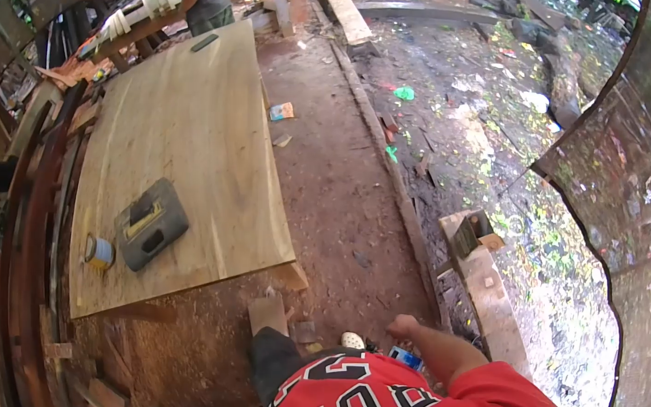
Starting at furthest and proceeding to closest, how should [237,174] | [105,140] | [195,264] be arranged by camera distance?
1. [105,140]
2. [237,174]
3. [195,264]

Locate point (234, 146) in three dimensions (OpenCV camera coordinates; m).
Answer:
(-0.320, -0.209, 0.959)

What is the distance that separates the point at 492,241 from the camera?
999mm

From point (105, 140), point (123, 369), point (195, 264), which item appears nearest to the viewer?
point (195, 264)

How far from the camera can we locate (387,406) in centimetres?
23.1

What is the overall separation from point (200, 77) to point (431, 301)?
1616 mm

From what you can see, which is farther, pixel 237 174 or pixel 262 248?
pixel 237 174

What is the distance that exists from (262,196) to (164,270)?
0.402 m

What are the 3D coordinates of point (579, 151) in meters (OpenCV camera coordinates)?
(2.316, -0.592, 1.803)

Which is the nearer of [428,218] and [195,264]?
[195,264]

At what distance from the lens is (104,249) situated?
75.7 cm

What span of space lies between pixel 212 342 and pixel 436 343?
1.315 metres

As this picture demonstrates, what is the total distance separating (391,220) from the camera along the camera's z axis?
159.3 centimetres

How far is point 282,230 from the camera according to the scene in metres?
0.828

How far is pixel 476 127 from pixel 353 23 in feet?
4.174

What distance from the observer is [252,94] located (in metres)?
1.046

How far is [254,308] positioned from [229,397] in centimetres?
54.2

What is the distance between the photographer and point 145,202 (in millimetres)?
805

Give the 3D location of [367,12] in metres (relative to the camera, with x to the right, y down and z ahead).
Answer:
(0.391, -1.993, 2.418)

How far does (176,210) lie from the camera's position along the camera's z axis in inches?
30.91

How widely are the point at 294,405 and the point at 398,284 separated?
4.087 ft

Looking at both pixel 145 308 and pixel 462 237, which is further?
pixel 145 308

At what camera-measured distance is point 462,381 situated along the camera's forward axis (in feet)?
0.995
